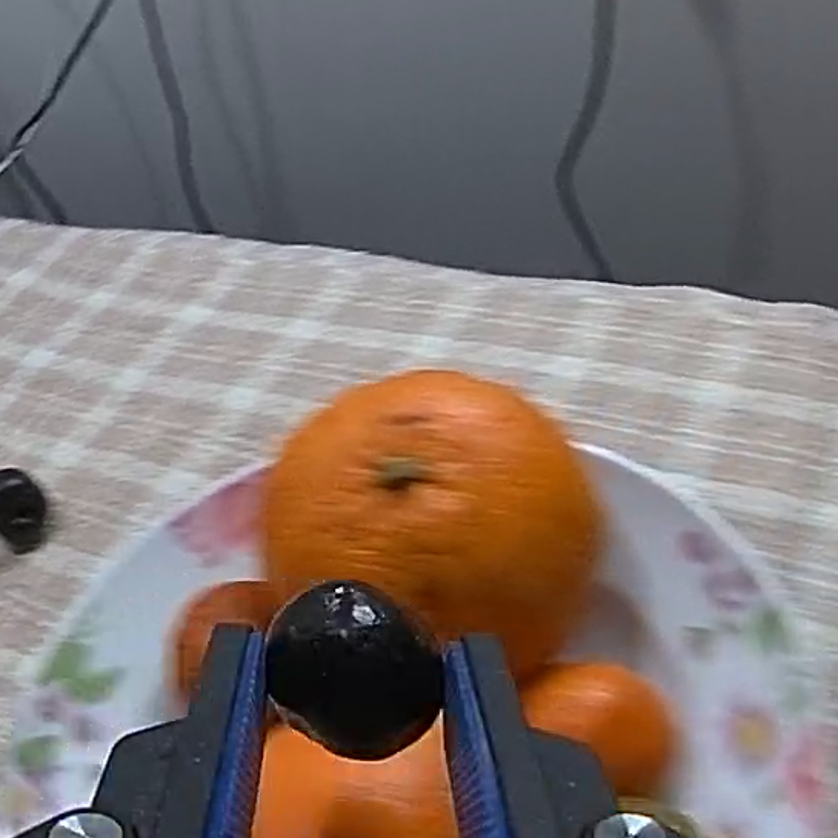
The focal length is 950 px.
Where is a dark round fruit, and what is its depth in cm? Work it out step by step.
Location: (355, 672)
Edge pixels: (286, 605), (419, 737)
Apparent span = √((419 − 286)² + (737 − 605)²) = 187 px
Actual span ≈ 2.4 cm
Distance from the camera = focal length × actual span ÷ apparent span = 950 × 2.4 ÷ 187 = 12.2 cm
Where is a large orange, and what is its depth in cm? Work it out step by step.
Location: (425, 485)
Edge pixels: (279, 457), (596, 556)
Apparent span = √((596 − 279)² + (556 − 457)²) = 332 px
Actual span ≈ 6.8 cm
Distance from the camera = focal length × actual span ÷ apparent span = 950 × 6.8 ÷ 332 = 19.5 cm
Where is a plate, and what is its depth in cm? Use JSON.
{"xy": [689, 611], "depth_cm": 19.9}
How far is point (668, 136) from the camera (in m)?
0.422
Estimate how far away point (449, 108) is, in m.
0.473
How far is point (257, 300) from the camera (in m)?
0.356
